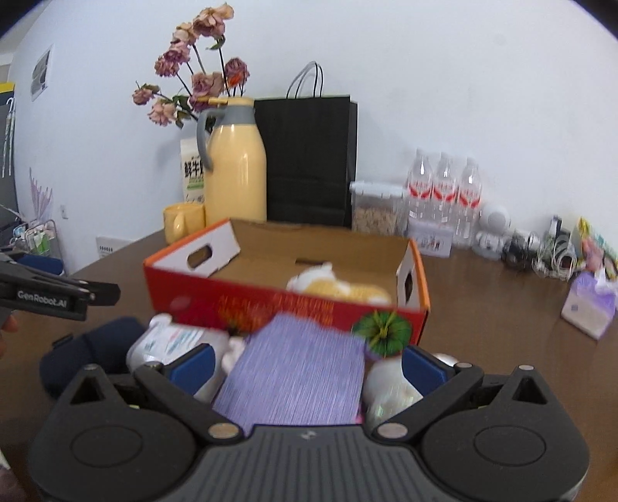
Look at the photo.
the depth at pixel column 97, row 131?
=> 88.5 centimeters.
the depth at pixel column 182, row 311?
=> 31.9 centimeters.
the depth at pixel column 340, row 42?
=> 54.6 centimeters.
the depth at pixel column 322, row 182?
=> 61.6 centimeters.
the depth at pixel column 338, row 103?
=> 52.6 centimeters.
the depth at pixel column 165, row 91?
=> 73.3 centimeters.
